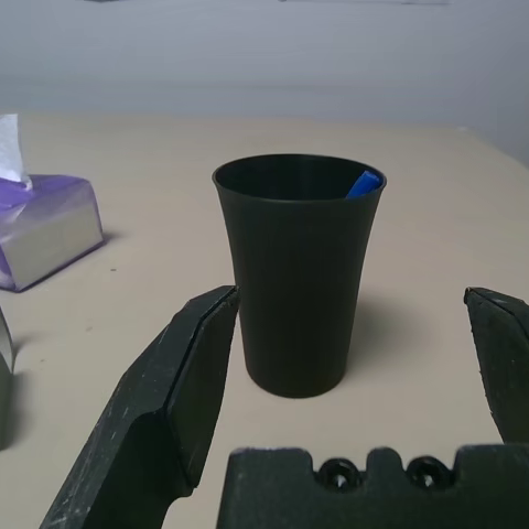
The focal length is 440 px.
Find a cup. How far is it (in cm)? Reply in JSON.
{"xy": [298, 271], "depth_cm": 19.8}
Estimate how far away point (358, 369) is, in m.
0.256
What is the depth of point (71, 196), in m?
0.359
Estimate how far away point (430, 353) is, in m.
0.271
